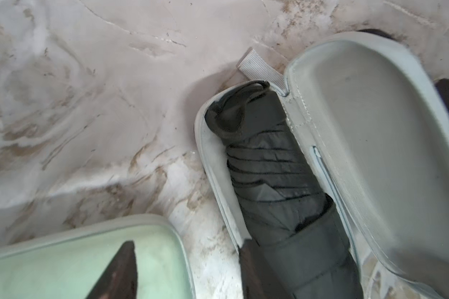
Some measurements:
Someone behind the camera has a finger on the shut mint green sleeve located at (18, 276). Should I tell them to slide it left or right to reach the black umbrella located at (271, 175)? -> right
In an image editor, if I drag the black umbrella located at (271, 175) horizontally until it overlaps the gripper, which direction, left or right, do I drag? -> left
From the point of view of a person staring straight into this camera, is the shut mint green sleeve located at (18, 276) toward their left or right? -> right
